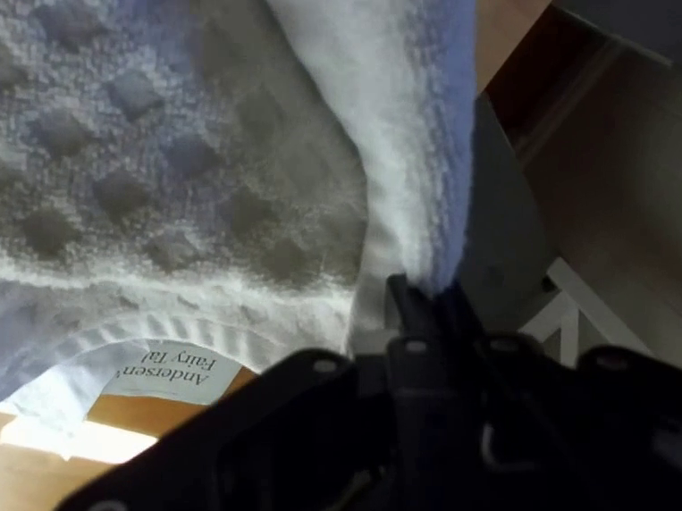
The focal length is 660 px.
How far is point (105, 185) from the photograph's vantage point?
0.530 ft

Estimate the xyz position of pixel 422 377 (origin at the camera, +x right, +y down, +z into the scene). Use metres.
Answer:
(0.014, 0.022, 0.118)

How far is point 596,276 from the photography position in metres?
1.176

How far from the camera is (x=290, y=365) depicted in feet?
0.395

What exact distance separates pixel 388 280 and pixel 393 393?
0.062m

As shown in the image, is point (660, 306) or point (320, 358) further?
point (660, 306)

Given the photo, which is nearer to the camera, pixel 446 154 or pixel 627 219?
pixel 446 154

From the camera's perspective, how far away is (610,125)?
1253 mm

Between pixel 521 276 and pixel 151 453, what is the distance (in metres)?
0.967

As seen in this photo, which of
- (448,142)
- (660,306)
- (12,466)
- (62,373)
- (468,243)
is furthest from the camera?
(660,306)

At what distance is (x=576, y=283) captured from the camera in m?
1.023

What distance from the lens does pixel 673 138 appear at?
1.141 meters

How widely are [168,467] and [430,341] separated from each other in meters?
0.060

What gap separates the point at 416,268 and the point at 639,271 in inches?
42.08

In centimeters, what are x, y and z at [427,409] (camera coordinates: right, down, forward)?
(1.3, 2.4, 10.2)

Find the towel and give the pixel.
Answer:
[89,120]

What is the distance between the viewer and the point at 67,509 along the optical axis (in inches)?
3.35

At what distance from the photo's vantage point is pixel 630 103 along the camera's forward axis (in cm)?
123.2
